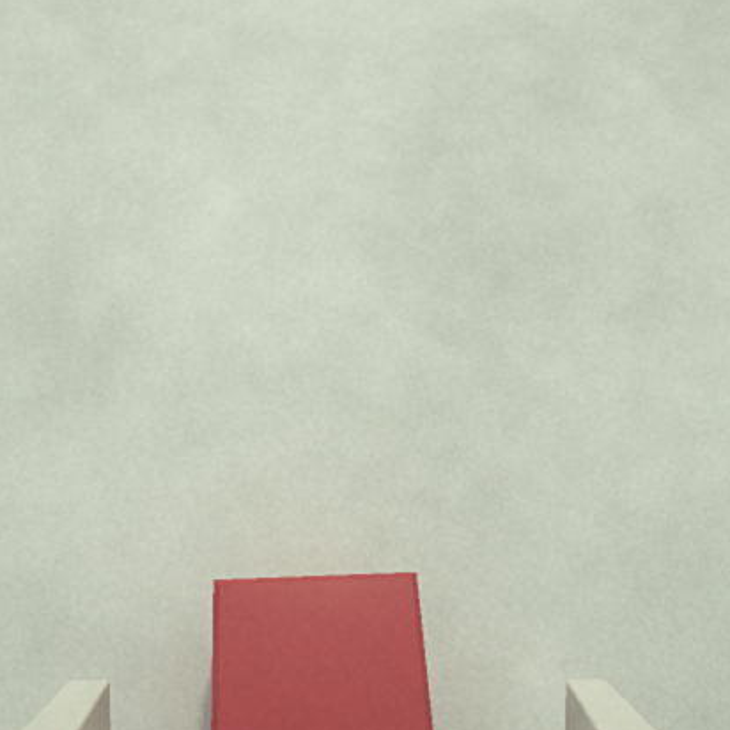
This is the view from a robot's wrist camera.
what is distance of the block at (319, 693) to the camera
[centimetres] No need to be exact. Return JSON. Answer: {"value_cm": 12}
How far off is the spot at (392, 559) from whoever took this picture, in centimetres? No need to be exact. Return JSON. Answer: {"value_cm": 16}
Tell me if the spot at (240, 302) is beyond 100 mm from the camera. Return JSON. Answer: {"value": true}
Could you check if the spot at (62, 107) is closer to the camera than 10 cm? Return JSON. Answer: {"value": false}
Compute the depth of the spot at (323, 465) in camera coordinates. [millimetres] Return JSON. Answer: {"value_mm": 168}
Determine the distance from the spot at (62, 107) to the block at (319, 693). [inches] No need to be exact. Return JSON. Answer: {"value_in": 6}
